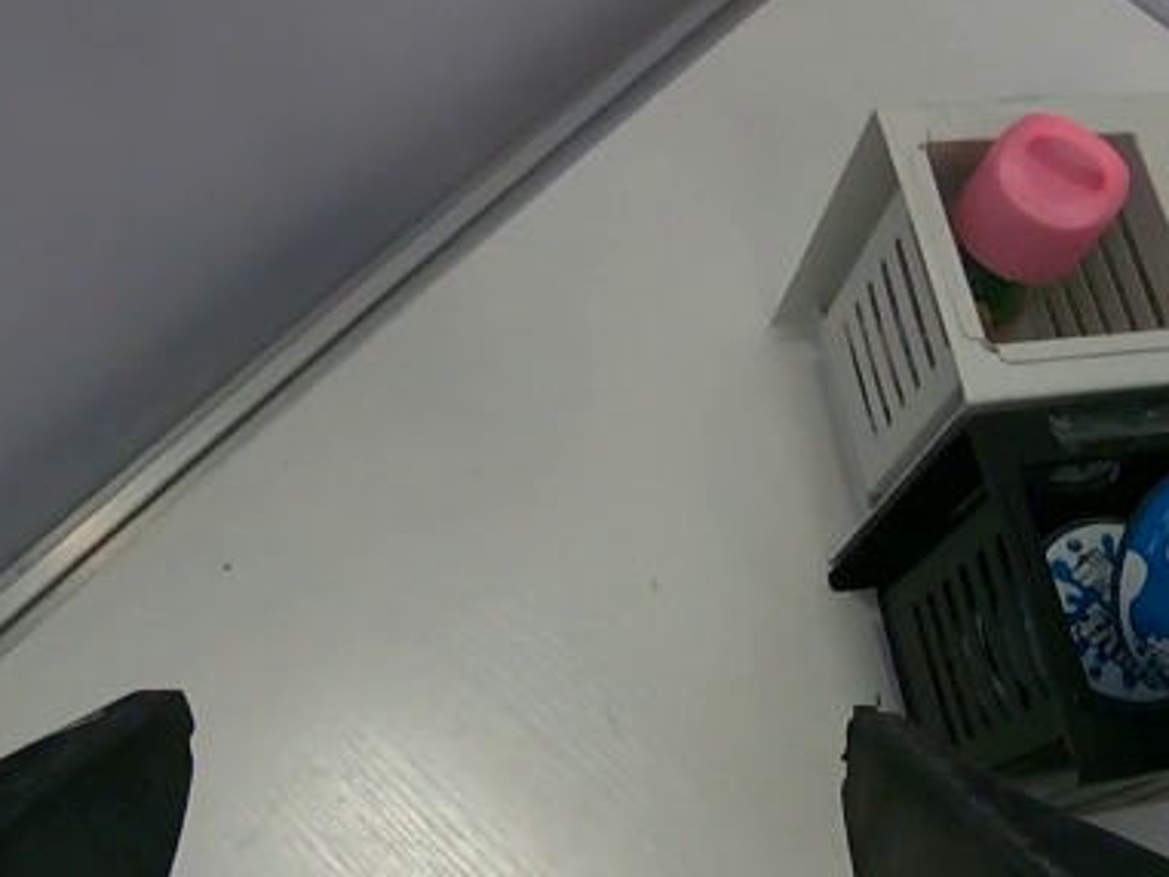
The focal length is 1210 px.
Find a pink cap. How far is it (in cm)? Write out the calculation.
Position in the image: (1044, 191)
Opposite edges: (987, 157), (1094, 243)
Apparent size = √((1094 − 987)² + (243 − 157)²) = 137 px
Real size ≈ 4.1 cm
Distance from the camera = focal length × real size / apparent size = 1210 × 4.1 / 137 = 36.2 cm
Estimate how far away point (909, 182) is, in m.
0.369
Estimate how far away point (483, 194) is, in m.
0.517
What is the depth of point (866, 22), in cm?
56.3
